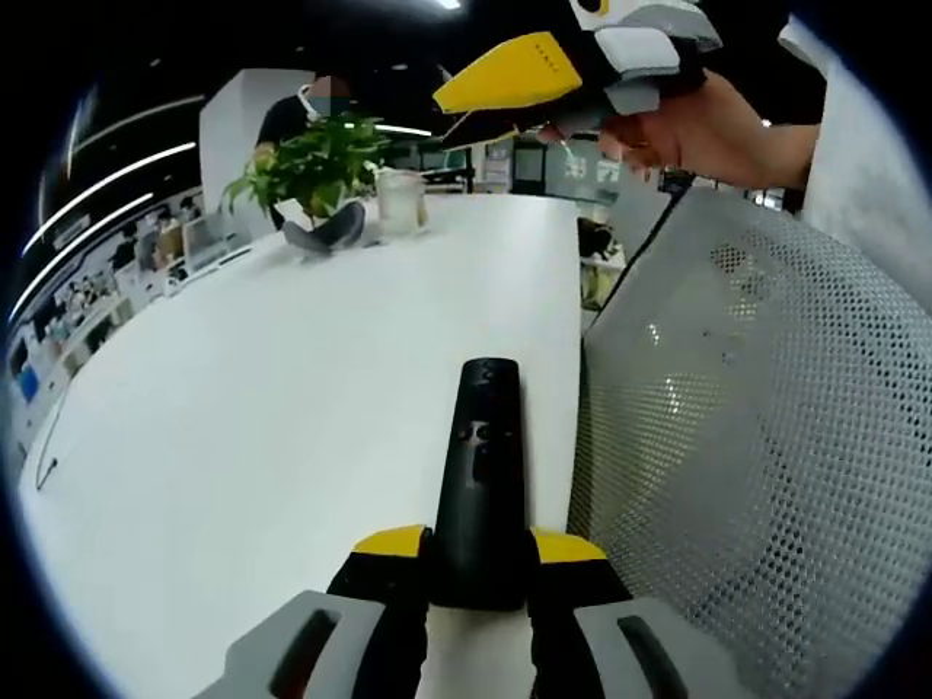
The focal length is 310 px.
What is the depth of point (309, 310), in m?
0.307
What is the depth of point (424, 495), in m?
0.141
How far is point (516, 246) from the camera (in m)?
0.489
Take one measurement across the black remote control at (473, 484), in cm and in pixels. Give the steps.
Real size ≈ 3.4 cm
Edges: (443, 484), (523, 484)
Apparent size = 523 - 443 = 80 px
